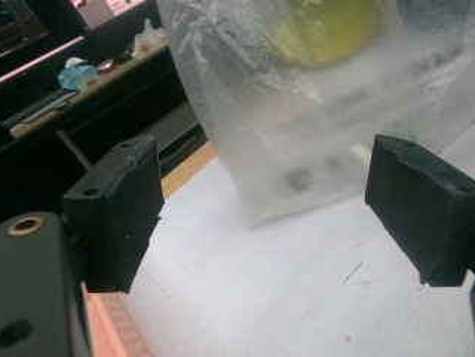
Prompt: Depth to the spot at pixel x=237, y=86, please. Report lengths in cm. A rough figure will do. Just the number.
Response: 29

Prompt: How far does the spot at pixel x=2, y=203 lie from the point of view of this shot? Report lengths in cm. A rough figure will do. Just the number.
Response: 150

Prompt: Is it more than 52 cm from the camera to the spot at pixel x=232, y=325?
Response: no

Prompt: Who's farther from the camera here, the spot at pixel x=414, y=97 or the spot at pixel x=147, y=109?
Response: spot at pixel x=147, y=109

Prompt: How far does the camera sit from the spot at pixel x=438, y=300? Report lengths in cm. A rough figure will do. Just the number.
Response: 21

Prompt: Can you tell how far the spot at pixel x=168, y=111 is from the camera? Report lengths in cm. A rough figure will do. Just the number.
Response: 177

